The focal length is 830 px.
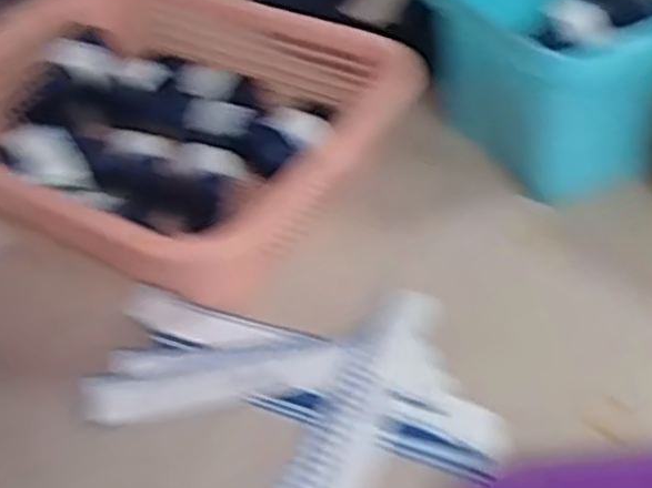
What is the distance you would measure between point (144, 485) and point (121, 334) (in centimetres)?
12.3

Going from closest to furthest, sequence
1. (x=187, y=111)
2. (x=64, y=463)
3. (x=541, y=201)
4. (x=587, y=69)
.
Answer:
(x=64, y=463) → (x=587, y=69) → (x=541, y=201) → (x=187, y=111)

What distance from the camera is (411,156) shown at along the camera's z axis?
0.757m

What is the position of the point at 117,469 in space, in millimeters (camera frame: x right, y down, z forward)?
(-136, 148, 556)

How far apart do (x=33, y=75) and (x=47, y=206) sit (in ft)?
0.756

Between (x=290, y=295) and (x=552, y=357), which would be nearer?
(x=552, y=357)

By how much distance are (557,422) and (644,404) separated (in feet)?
0.206

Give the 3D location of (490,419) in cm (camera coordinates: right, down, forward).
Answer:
(11.2, 12.0, 55.9)

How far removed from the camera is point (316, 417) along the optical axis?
57.2 centimetres

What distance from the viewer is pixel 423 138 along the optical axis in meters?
0.770

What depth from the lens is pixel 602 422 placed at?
0.549m

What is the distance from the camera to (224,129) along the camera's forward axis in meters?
0.757

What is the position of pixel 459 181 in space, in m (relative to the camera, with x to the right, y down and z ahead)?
(0.119, -0.056, 0.732)

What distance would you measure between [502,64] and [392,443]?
329mm

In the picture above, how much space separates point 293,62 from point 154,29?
5.55 inches

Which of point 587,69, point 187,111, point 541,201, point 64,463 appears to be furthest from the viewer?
point 187,111

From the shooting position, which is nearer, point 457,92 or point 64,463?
point 64,463

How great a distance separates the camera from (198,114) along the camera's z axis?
780 mm

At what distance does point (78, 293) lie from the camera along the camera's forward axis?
2.174 ft

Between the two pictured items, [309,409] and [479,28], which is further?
[479,28]

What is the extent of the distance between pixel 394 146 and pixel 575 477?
368 millimetres

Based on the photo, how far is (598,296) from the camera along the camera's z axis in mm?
624

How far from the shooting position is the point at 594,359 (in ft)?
1.912
